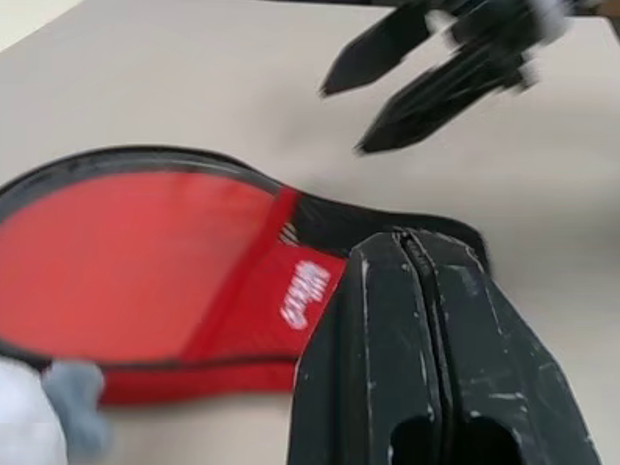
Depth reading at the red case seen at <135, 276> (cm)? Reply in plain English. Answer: It's about 32.9cm away.
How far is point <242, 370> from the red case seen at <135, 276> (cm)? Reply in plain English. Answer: It's about 8.8cm.
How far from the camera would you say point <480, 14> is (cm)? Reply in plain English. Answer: Around 27.0cm.
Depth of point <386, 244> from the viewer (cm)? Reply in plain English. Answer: About 8.5cm.
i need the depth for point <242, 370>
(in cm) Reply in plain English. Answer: It's roughly 27.8cm from the lens.
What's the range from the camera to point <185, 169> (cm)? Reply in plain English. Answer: Its depth is about 39.6cm.
